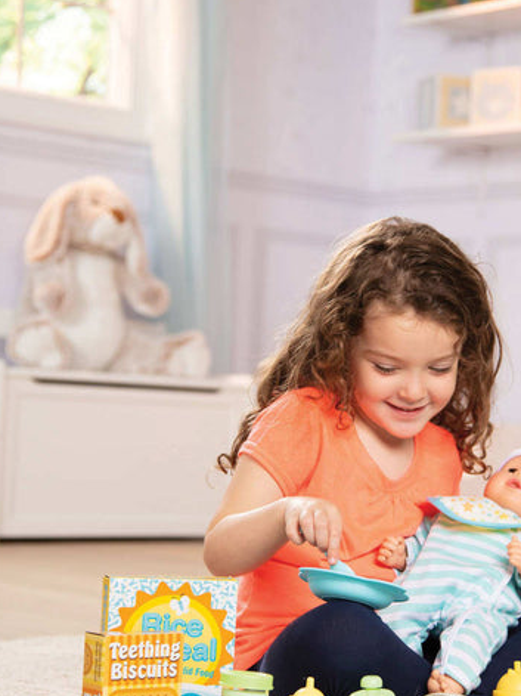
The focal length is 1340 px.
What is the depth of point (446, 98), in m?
4.117
